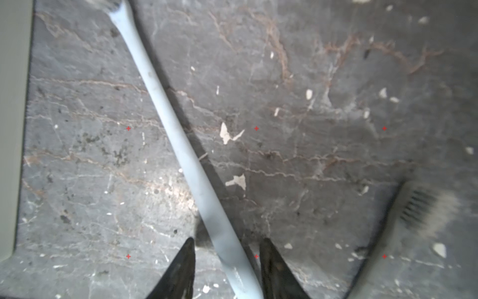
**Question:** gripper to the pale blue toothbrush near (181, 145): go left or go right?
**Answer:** left

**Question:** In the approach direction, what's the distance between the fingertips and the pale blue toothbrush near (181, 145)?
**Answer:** about 12 mm

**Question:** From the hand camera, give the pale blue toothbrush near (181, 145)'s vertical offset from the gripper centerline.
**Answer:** 53 mm up

